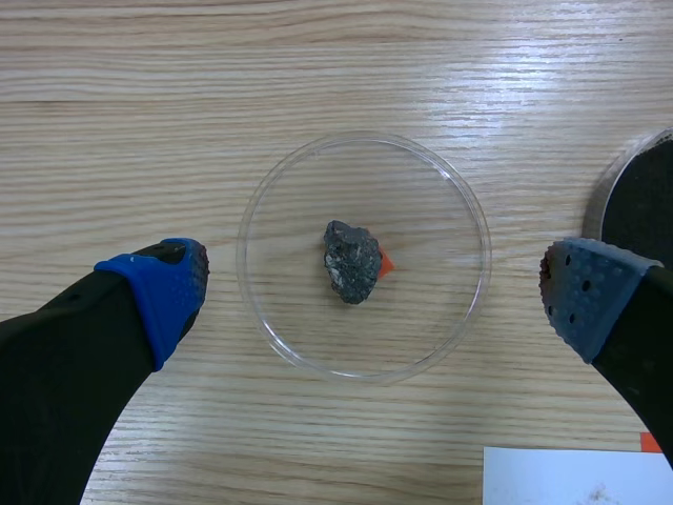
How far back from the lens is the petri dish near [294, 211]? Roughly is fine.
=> 6 inches
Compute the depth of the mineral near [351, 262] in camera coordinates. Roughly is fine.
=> 6 inches
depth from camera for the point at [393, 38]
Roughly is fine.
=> 6 inches
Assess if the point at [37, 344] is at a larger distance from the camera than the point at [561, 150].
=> no
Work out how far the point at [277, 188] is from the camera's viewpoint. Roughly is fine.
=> 6 inches
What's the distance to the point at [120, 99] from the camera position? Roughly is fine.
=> 6 inches
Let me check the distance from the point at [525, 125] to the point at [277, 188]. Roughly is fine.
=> 4 inches
